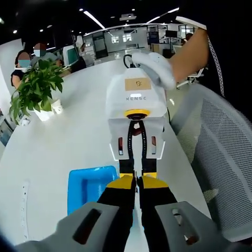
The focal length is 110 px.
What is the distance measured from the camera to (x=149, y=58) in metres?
0.101

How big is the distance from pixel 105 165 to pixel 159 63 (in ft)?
0.904

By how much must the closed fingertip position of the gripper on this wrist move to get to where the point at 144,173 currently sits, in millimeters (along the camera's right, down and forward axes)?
(13, 11, 37)

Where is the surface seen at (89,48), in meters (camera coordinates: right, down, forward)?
(-1.830, -3.612, 4.067)

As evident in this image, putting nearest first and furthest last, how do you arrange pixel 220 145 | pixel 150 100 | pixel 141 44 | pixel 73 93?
pixel 150 100 < pixel 220 145 < pixel 73 93 < pixel 141 44

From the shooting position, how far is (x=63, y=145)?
37.2 cm

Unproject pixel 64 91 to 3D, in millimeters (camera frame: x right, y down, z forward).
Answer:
(-544, -304, 835)

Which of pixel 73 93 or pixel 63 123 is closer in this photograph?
pixel 63 123

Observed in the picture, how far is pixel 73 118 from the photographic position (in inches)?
19.33

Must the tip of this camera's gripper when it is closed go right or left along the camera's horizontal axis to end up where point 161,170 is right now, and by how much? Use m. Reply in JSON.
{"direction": "right", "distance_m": 0.073}

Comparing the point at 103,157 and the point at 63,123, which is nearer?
the point at 103,157

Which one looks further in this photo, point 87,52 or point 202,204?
point 87,52

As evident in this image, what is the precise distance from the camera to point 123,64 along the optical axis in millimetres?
1101

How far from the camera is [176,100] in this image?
167.4 centimetres

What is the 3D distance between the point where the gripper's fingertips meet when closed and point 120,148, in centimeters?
5.8

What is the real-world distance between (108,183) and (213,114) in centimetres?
32.4

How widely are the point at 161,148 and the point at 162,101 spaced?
0.078 metres

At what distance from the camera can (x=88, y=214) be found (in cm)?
4.4

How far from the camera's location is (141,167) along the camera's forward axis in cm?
26.9

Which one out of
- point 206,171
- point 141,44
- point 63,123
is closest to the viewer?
point 206,171

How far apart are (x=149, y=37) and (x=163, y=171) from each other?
555.0cm

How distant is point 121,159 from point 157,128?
6.9cm

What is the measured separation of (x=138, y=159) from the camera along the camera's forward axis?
0.287 m

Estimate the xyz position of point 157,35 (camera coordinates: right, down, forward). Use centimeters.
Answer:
(132.6, -418.7, 371.1)

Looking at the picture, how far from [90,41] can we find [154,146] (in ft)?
18.897

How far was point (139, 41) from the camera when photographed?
391.9 centimetres

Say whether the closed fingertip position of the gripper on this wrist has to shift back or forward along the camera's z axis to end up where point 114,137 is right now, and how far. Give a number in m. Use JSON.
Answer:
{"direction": "forward", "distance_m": 0.051}
